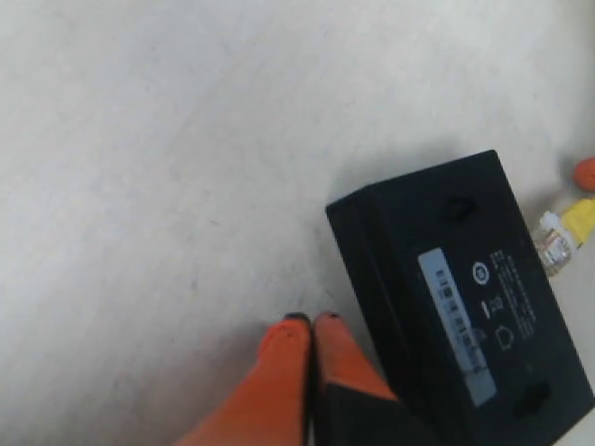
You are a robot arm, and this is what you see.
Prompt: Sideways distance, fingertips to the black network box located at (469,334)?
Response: Right 0.039 metres

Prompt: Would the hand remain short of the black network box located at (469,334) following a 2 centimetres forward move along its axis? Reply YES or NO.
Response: NO

